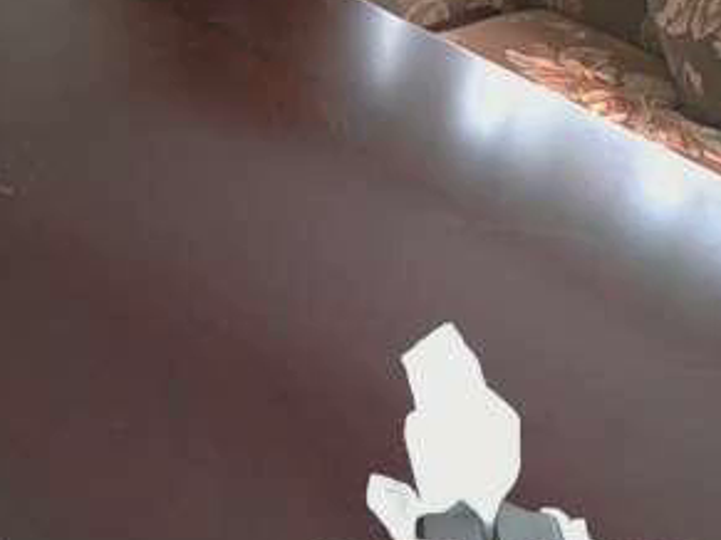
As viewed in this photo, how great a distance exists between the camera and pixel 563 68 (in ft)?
4.082

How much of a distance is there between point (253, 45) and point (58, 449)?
22.1 centimetres

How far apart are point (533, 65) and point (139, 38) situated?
0.907 m

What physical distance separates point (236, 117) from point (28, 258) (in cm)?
10.4

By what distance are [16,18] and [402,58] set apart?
15.7cm

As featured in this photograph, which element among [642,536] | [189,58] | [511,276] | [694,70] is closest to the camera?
[642,536]

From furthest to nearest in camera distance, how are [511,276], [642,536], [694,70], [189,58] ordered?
1. [694,70]
2. [189,58]
3. [511,276]
4. [642,536]

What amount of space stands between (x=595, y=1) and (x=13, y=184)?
1.170 metres

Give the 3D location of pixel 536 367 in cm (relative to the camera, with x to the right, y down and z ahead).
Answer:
(5.2, 2.9, 28.1)

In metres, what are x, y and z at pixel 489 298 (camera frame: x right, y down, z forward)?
(0.041, 0.009, 0.301)

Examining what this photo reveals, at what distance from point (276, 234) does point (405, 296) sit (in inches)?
1.91

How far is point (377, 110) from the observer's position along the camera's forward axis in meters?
0.381

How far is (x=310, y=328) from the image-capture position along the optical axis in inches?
11.18

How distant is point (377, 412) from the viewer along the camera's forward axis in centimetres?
26.2

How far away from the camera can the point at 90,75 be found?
379 mm

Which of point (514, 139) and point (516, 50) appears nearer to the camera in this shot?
point (514, 139)

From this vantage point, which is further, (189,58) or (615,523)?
(189,58)

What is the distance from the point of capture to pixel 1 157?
332 mm

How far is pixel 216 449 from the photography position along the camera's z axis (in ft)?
0.806

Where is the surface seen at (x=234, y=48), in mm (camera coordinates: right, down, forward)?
(-51, -91, 408)

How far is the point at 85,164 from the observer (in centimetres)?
33.5

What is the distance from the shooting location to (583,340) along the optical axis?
292mm

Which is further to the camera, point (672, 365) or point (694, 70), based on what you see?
point (694, 70)
